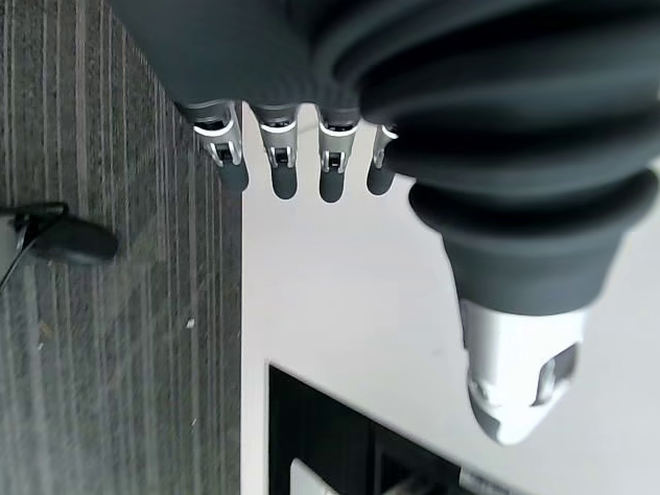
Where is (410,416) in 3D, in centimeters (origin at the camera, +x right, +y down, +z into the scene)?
(8.9, 18.8, 35.2)

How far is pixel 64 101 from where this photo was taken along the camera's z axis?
51.1cm

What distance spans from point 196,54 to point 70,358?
63.0 cm

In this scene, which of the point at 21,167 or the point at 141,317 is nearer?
the point at 21,167

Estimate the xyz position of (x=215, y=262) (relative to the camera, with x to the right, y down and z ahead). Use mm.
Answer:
(-229, 31, 654)

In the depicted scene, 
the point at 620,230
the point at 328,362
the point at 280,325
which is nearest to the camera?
the point at 620,230

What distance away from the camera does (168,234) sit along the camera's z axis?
604 millimetres

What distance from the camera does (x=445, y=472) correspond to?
0.318 meters

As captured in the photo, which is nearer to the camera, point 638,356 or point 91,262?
point 638,356

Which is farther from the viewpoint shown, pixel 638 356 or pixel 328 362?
pixel 328 362

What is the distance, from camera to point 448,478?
315mm

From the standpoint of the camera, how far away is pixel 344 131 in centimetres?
13.4

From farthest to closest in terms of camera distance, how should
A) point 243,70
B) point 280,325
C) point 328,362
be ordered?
point 280,325 → point 328,362 → point 243,70

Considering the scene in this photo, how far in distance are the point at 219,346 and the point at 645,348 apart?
0.641 meters

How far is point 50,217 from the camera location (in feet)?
1.588

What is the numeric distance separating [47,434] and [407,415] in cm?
55.3

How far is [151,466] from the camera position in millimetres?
586

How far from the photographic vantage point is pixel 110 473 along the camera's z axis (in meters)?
0.545

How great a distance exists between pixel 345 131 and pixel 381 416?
0.361 m

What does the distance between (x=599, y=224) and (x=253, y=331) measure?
665 mm

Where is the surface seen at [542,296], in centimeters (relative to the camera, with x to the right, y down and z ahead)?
(3.3, 0.8, 5.0)

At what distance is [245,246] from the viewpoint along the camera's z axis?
26.89 inches

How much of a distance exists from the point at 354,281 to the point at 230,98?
35.9 cm
